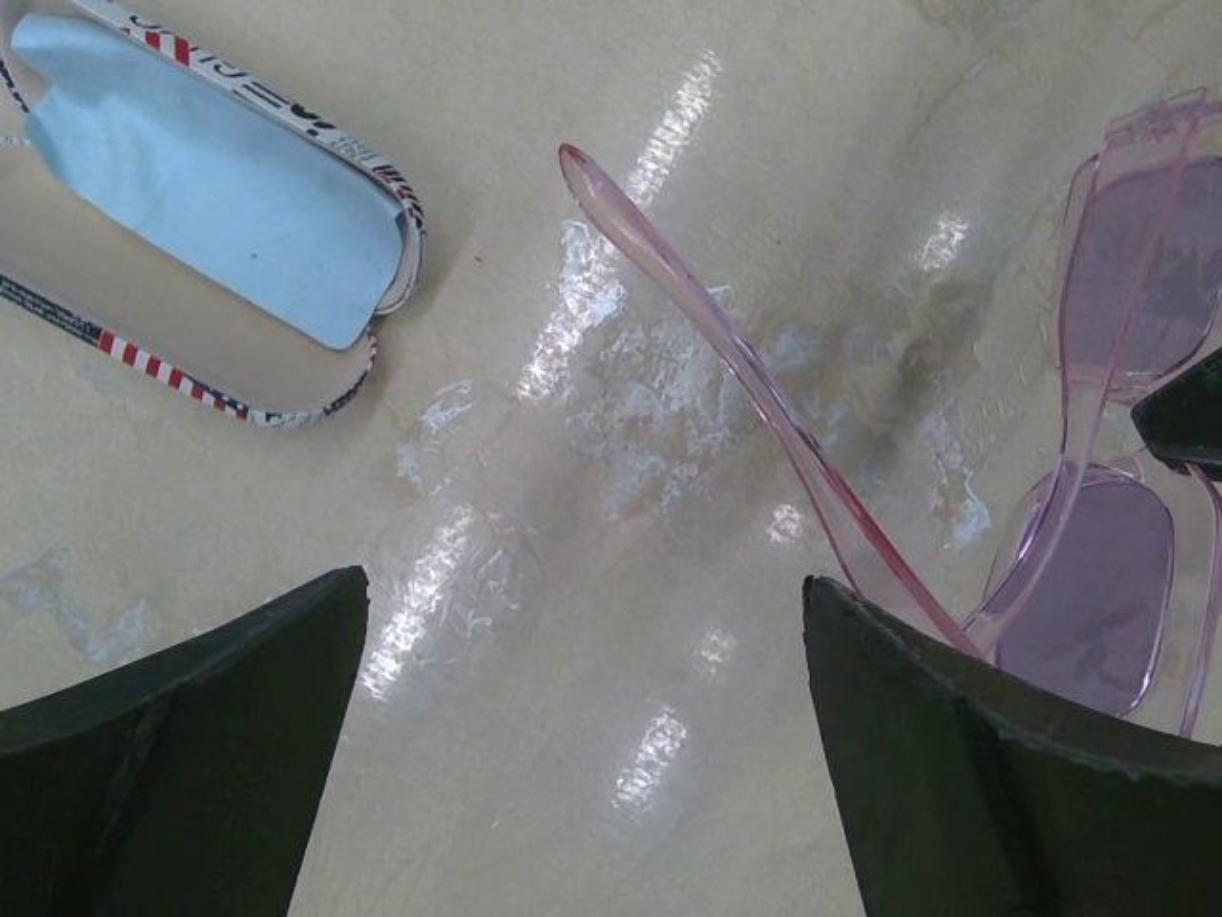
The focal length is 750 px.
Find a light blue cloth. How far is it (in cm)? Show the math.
Position in the image: (214, 182)
Opposite edges: (52, 88), (388, 285)
Span in the image = √((388 - 52)² + (285 - 88)²) = 389 px
Real span ≈ 13.5 cm
Depth = focal length × real span / span in the image = 750 × 13.5 / 389 = 26.0 cm
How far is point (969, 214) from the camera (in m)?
0.289
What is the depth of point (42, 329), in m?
0.282
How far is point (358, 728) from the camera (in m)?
0.296
